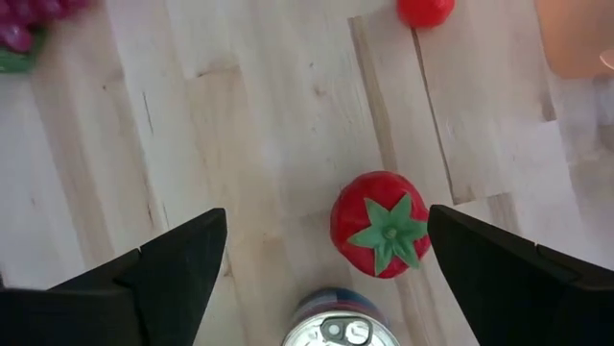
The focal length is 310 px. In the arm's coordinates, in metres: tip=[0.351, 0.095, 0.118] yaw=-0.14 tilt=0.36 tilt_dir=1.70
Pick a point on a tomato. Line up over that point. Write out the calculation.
Tomato: at (383, 223)
Going straight down, the gripper lands at: (336, 199)
Gap right in the picture ≈ 0.027 m
Gap up in the picture ≈ -0.011 m
Picture right, in the arm's axes = (cos(yaw), sin(yaw)) = (cos(-0.14), sin(-0.14)) = (0.990, -0.140)
Picture up, in the arm's axes = (-sin(yaw), cos(yaw)) = (0.140, 0.990)
Move = gap right × picture right + gap up × picture up = 0.027 × (0.990, -0.140) + (-0.011) × (0.140, 0.990) = (0.025, -0.015) m
Target = tip + move = (0.351, 0.095) + (0.025, -0.015) = (0.376, 0.080) m
Distance to move = √(0.025² + (-0.015)²) = 0.029 m
Lined up before the move (within 0.02 m)? 0.029 ≥ 0.02, so no
